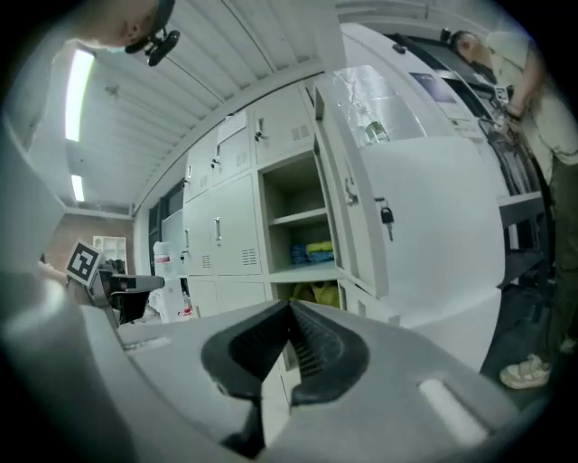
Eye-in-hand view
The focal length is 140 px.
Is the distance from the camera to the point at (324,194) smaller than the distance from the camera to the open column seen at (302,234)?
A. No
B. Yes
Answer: B
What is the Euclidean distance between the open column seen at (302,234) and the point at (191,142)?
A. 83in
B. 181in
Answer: A
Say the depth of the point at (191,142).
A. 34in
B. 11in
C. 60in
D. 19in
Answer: C
